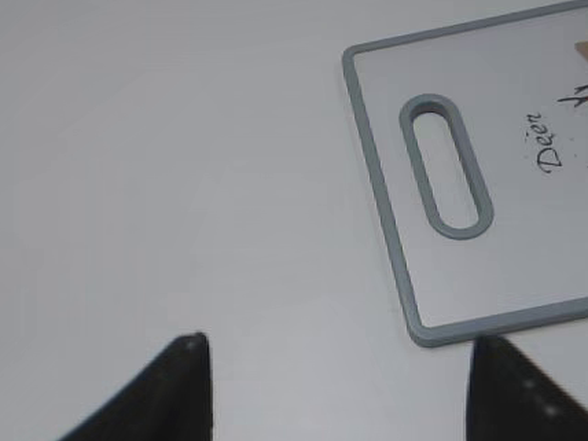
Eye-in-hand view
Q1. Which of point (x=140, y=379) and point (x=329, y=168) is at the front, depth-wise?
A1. point (x=140, y=379)

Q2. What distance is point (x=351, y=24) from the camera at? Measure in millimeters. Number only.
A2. 483

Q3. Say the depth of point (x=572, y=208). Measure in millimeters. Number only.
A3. 386

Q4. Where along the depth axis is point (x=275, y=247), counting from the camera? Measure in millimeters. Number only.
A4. 403

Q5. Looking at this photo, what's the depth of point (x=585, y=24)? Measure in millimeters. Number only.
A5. 451

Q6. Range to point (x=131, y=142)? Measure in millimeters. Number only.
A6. 454

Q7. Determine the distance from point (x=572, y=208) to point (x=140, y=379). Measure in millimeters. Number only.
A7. 341

